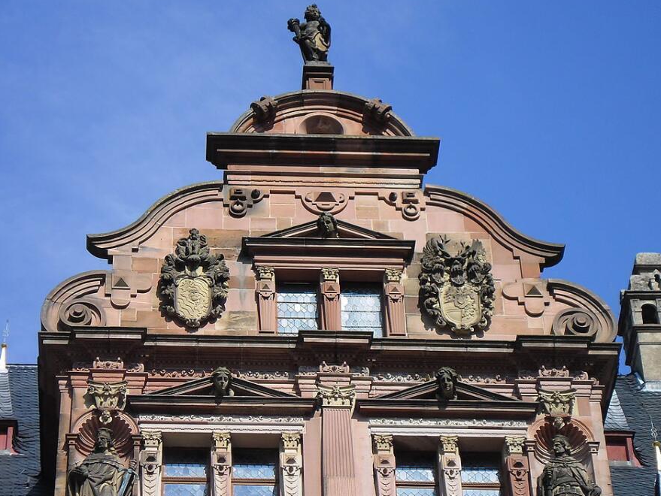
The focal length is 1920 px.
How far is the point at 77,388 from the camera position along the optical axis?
28452 millimetres

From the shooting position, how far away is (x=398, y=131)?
3235 centimetres

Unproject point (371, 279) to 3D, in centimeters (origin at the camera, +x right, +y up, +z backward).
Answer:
(64, -49, -3047)

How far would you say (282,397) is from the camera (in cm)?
2823

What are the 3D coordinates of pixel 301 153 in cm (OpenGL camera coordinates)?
(-47, 156, -3176)

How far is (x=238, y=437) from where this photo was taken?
28011 mm

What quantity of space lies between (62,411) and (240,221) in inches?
181

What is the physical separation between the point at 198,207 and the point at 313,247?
6.73ft

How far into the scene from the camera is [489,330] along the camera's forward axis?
2986cm

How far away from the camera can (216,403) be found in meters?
28.1

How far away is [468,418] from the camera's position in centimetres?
2848

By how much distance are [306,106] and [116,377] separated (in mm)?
6548

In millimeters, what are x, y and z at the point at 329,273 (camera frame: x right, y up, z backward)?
(-12, -396, -30238)

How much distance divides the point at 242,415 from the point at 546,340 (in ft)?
15.7

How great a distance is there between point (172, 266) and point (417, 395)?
443cm

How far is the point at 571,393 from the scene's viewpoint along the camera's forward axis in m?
29.0

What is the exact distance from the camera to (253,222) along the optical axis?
30.9 m

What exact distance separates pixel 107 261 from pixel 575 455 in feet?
25.8
